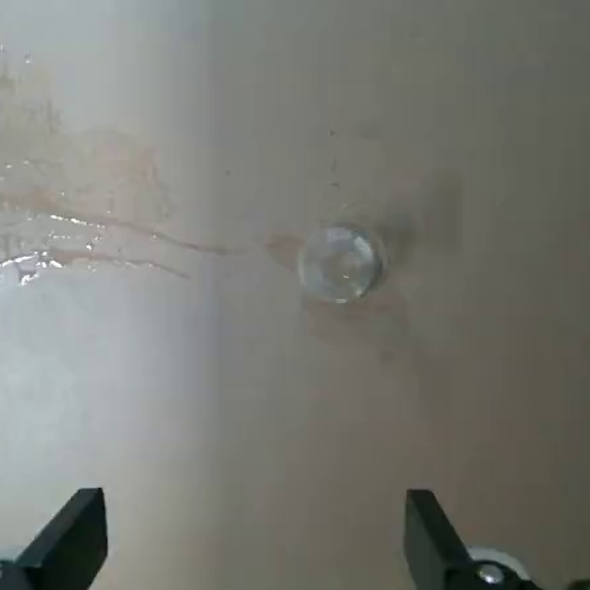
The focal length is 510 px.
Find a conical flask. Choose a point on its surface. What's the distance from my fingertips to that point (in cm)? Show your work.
Where the fingertips would meet: at (259, 494), depth ≈ 15.6 cm
Conical flask: at (340, 261), depth ≈ 57.5 cm
Forward = object depth − fingertip depth = 57.5 − 15.6 = 41.9 cm
Right of the fingertips ≈ 6.8 cm
Down from the fingertips ≈ -11.7 cm
Straight-line distance = √(forward² + right² + down²) = √(41.9² + 6.8² + (-11.7)²) = 44.0 cm
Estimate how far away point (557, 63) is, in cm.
53.3
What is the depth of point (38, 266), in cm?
59.9
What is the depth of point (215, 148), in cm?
56.8
